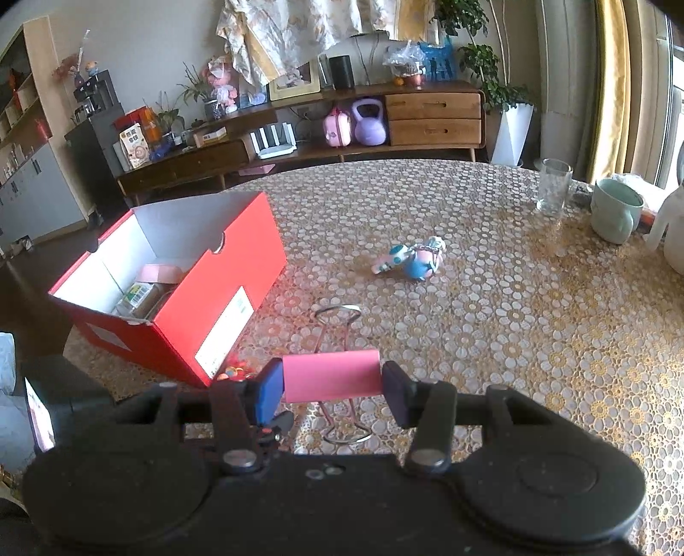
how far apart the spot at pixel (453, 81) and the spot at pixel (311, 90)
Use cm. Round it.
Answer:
about 84 cm
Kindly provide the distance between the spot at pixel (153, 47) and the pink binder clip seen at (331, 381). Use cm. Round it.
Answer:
about 255 cm
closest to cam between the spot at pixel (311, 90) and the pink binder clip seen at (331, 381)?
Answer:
the pink binder clip seen at (331, 381)
